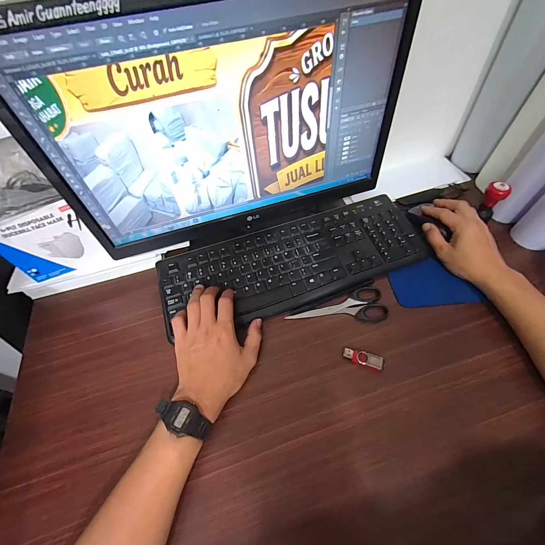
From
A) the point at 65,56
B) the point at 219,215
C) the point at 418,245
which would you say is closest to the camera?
the point at 65,56

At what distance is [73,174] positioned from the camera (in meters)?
0.31

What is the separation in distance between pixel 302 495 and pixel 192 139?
43.8cm

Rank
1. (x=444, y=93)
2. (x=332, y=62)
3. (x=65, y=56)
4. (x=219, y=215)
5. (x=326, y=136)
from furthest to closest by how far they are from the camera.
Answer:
(x=444, y=93)
(x=219, y=215)
(x=326, y=136)
(x=332, y=62)
(x=65, y=56)

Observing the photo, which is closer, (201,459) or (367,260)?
(201,459)

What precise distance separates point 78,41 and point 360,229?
0.42m

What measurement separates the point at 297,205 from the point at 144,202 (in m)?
0.28

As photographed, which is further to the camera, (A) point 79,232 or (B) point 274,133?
(A) point 79,232

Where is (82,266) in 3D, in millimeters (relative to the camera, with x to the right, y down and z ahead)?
(-310, -10, 444)

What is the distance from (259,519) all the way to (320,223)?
1.376 feet

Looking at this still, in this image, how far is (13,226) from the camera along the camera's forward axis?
13.77 inches

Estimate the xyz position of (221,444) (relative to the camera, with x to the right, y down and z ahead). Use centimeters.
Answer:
(-6.1, 20.9, 33.0)

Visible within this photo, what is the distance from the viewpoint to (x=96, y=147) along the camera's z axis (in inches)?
11.62

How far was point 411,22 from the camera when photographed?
0.980ft

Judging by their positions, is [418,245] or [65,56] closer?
[65,56]

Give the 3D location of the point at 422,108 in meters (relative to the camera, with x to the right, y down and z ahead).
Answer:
(0.312, -0.340, 0.564)

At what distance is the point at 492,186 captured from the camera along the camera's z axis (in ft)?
1.51

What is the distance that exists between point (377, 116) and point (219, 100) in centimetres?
21.4

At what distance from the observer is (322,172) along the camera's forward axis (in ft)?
1.34

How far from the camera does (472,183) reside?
1.902 ft

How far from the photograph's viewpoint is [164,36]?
0.811ft

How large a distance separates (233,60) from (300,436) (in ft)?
1.41

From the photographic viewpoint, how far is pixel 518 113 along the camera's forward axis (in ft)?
1.55
